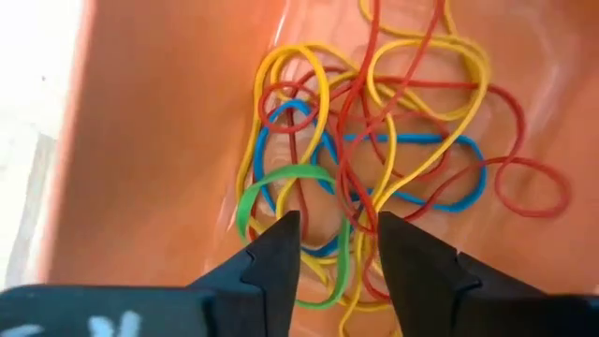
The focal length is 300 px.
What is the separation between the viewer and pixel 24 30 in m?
0.146

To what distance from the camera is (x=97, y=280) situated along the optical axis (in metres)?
0.091

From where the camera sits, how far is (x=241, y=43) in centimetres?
11.3

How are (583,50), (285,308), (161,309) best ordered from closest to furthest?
(161,309), (285,308), (583,50)

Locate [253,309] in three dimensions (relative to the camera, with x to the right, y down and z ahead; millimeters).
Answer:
(-8, 23, 51)

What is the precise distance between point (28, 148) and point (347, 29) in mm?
172

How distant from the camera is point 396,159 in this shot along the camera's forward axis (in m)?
0.130

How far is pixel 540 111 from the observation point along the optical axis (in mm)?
121

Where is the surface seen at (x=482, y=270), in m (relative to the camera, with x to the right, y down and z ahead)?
(0.038, 0.021, 0.064)

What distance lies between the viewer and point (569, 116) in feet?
0.389

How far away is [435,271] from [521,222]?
87 millimetres

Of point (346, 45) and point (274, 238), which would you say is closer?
point (274, 238)

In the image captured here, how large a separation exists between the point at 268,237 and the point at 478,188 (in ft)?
0.314

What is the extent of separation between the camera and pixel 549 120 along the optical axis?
121mm

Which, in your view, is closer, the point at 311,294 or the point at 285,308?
the point at 285,308

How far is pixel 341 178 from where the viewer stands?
12.4cm
